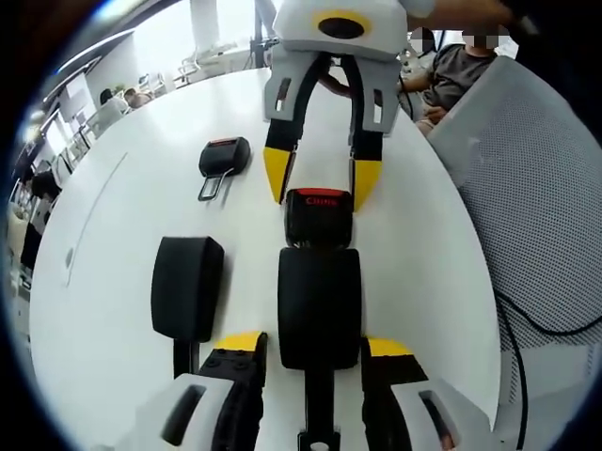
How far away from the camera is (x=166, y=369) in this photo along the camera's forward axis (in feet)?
0.338

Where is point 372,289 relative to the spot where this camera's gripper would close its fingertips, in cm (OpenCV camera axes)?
(4.3, -2.1, 2.7)

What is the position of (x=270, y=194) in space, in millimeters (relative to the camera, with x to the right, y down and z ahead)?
(-37, -43, 182)

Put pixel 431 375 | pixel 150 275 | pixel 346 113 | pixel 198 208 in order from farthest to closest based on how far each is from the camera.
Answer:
pixel 346 113 → pixel 198 208 → pixel 150 275 → pixel 431 375

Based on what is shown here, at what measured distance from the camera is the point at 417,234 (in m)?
0.167

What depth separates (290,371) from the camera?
11.4cm

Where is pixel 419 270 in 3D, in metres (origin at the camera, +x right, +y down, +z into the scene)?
(0.093, 0.026, 0.151)

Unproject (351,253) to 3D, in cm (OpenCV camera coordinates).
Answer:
(2.4, 0.8, 11.5)

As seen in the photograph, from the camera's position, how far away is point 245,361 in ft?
0.236

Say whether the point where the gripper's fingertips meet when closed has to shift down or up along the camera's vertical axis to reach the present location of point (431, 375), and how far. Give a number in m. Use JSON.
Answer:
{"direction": "down", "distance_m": 0.049}

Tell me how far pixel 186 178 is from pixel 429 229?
0.269 m

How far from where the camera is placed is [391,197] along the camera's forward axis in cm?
18.5

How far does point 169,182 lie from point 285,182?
0.156m

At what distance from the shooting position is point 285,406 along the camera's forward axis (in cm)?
10.1

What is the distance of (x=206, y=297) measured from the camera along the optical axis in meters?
0.120

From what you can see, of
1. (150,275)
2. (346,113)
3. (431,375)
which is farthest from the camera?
(346,113)

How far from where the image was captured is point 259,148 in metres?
0.215

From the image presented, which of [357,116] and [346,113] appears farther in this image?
[346,113]

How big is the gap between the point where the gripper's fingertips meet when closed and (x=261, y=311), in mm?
42

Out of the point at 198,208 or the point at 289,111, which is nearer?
the point at 289,111

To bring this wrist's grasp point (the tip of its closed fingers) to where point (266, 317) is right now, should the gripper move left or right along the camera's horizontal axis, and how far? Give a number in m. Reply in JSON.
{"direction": "left", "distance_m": 0.034}

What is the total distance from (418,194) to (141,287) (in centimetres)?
29.5

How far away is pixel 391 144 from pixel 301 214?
0.602 ft

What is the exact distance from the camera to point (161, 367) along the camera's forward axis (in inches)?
4.03

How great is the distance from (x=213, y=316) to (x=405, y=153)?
0.279m

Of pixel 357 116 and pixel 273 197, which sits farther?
pixel 273 197

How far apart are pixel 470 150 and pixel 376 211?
19.6 centimetres
